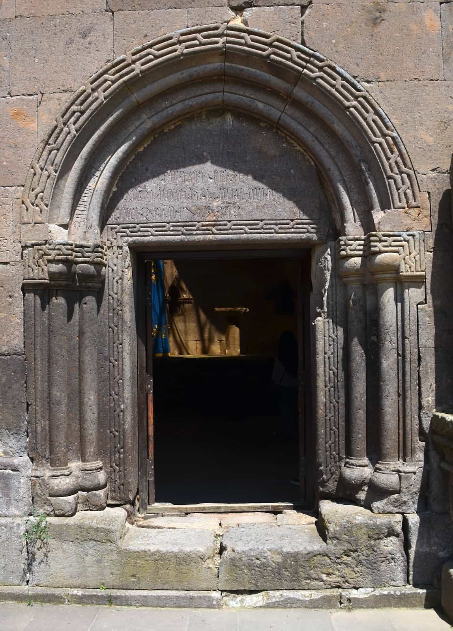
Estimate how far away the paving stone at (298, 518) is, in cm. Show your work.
Endpoints: (275, 517), (316, 518)
True size ≈ 28.3 cm
Apparent size = √((316 - 275)² + (518 - 517)²) = 41 px
Focal length ≈ 550 px
Distance = focal length · true size / apparent size = 550 · 28.3 / 41 = 379.6 cm
